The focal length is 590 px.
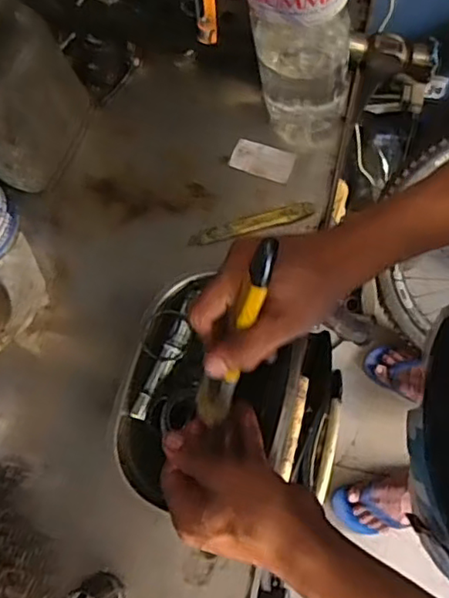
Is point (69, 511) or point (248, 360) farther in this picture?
point (69, 511)

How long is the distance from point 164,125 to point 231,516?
42.9 cm

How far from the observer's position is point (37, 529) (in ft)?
1.877

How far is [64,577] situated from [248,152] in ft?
1.406

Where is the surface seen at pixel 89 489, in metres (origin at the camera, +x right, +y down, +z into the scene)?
(-0.120, 0.168, 0.586)

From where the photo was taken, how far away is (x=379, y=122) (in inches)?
47.52

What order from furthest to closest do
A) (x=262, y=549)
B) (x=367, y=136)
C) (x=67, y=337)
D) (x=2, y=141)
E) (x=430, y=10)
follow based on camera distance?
(x=367, y=136) > (x=430, y=10) > (x=67, y=337) > (x=2, y=141) > (x=262, y=549)

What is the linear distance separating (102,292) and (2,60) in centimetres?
23.9

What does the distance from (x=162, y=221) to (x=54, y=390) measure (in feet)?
0.642

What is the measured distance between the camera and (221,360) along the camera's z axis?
42.8 cm

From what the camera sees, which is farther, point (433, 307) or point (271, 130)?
point (433, 307)

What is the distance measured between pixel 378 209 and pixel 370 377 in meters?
1.002

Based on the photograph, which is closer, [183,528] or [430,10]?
[183,528]

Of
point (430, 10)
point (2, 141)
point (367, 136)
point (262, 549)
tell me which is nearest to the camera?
point (262, 549)

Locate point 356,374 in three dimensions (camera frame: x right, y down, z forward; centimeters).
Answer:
(30.5, 17.0, 138.1)

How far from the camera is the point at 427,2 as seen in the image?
95.8 centimetres

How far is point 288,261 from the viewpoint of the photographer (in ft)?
1.365

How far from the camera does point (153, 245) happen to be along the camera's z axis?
2.063 feet

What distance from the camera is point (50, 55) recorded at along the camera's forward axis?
1.862ft

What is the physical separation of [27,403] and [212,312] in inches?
10.97

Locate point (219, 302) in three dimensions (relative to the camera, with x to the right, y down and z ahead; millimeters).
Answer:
(-3, 1, 424)

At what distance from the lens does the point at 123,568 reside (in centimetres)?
56.1

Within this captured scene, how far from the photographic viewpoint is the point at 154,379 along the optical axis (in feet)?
1.873
